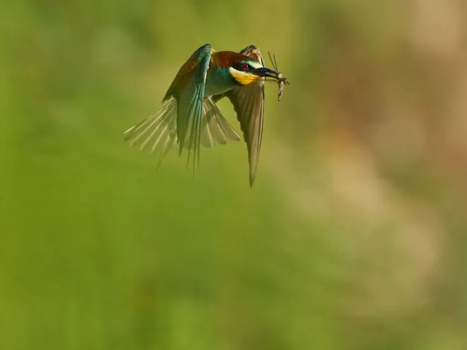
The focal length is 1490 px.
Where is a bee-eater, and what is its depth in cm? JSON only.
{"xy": [202, 109], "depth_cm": 174.0}
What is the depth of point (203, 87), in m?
1.778
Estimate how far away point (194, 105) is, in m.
1.745
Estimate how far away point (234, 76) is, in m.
1.787
